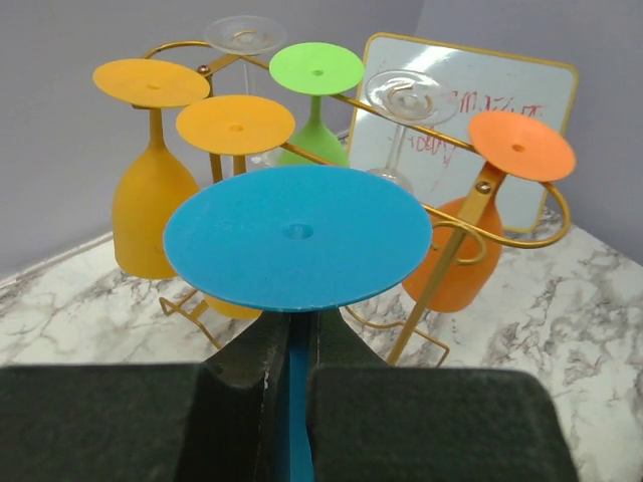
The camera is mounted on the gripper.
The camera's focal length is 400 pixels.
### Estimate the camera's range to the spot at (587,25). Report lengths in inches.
25.0 inches

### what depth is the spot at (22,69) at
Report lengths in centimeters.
41.6 centimeters

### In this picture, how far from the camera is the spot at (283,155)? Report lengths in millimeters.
367 millimeters

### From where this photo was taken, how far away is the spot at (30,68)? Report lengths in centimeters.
42.0 centimeters

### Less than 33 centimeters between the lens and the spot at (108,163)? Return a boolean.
False

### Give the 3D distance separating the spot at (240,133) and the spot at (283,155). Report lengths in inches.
4.8 inches

